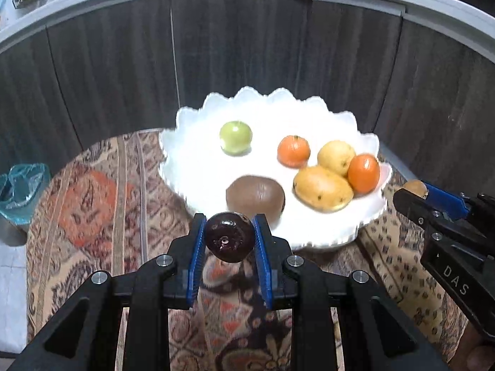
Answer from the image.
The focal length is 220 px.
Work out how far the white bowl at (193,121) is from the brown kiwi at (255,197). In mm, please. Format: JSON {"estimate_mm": 158}
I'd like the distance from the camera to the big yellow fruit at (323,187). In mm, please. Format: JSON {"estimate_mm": 228}
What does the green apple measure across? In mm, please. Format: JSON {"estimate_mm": 46}
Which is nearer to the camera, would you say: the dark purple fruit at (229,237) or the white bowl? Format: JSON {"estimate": "dark purple fruit"}
